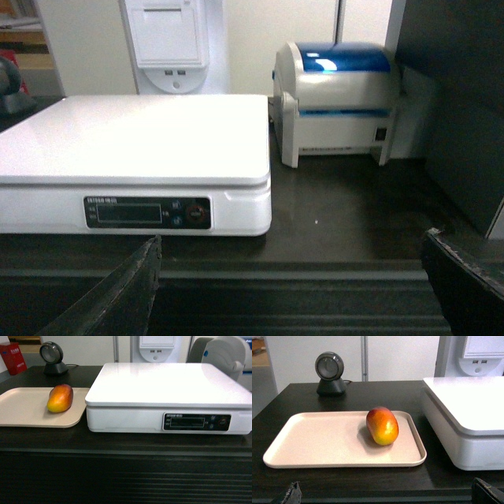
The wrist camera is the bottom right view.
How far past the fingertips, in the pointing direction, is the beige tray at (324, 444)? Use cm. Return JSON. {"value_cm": 30.5}
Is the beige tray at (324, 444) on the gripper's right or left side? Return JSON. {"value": "left"}
